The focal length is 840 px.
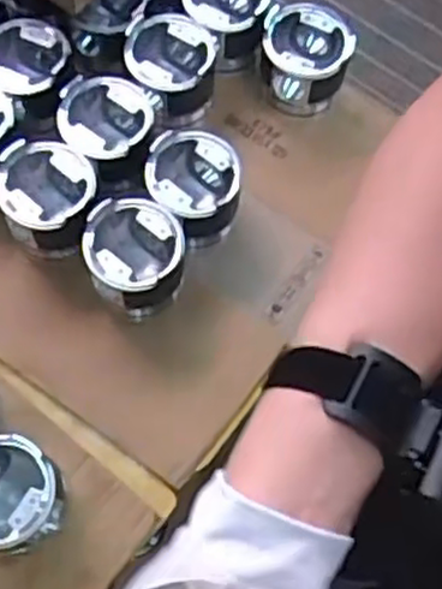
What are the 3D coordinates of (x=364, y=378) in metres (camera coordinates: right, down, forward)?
(0.060, 0.035, 0.348)

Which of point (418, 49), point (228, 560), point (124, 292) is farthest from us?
point (418, 49)

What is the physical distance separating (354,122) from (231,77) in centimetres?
16.2

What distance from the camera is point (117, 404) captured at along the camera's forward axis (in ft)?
2.882

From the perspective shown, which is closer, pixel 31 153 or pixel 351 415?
pixel 351 415

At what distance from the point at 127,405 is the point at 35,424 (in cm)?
9.8

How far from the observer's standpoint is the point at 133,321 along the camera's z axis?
90.7 cm

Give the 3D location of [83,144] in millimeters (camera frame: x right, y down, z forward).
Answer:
(-145, -158, 887)

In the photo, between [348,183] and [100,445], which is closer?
[100,445]

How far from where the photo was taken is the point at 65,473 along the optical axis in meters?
0.863

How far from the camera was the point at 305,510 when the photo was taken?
337 mm

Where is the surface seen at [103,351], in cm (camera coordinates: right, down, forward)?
(-12.4, 6.1, 89.0)

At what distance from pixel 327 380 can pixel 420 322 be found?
0.298ft

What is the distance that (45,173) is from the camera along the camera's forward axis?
2.930ft

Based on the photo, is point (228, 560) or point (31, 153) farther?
point (31, 153)

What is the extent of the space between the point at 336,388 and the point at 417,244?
0.340 feet

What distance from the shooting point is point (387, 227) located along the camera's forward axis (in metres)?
0.412

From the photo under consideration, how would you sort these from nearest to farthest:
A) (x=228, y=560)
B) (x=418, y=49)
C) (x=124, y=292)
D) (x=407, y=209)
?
(x=228, y=560) → (x=407, y=209) → (x=124, y=292) → (x=418, y=49)

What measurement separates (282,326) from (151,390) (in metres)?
0.160

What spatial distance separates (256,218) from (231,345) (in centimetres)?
15.1

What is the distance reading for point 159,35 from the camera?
0.933 m

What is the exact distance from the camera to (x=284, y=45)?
99.3cm

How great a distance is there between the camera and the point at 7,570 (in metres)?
0.836
